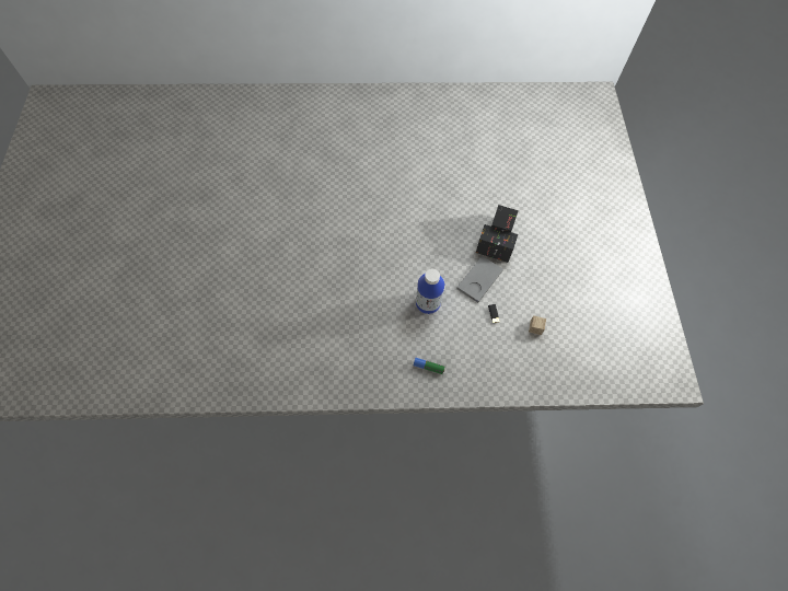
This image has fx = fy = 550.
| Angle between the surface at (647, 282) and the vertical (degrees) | 90 |
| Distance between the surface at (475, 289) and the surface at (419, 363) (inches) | 9 |
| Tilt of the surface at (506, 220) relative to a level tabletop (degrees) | 27 |
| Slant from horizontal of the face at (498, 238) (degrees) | 2 |
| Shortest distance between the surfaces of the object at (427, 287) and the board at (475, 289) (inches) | 2 |
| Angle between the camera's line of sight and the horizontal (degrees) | 63 |
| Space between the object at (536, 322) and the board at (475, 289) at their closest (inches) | 5 |
